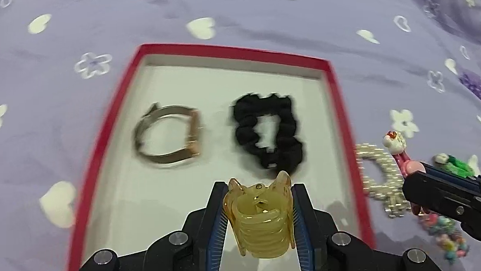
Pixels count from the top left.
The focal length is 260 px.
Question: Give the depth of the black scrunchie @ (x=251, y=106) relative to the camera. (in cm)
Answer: About 22.7 centimeters.

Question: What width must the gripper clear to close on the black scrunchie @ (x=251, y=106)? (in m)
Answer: About 0.052 meters.

